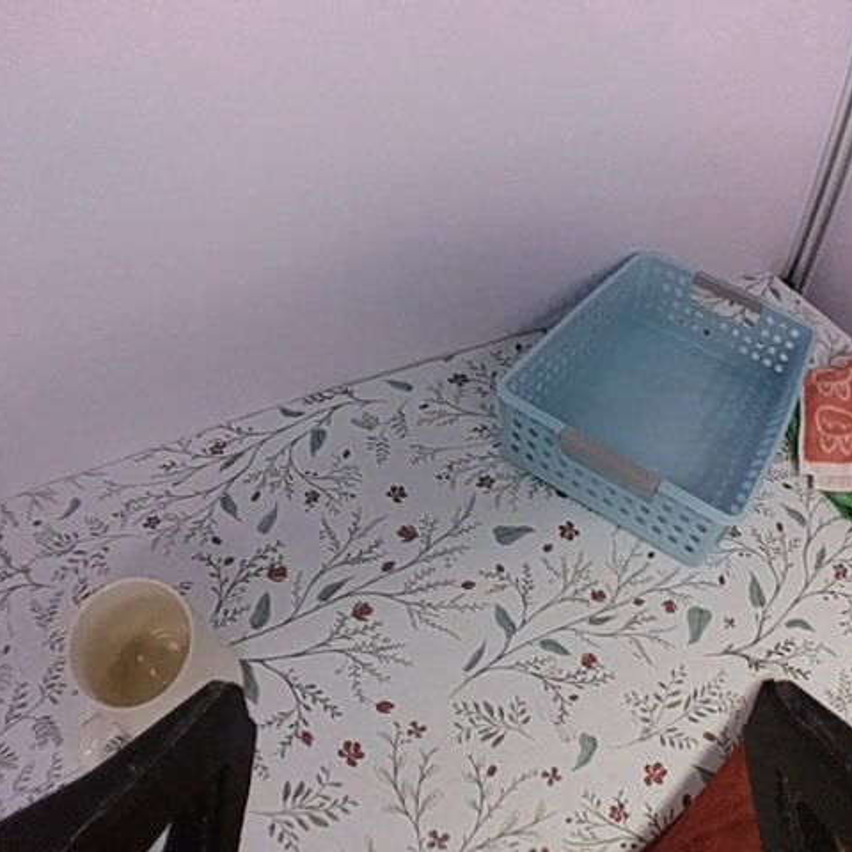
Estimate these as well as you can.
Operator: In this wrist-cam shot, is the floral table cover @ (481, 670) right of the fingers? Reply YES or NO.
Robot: NO.
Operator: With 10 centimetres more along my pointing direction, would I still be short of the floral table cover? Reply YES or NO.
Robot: YES.
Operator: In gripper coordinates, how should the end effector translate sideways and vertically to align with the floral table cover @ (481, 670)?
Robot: Left 1.3 centimetres, then down 23.6 centimetres.
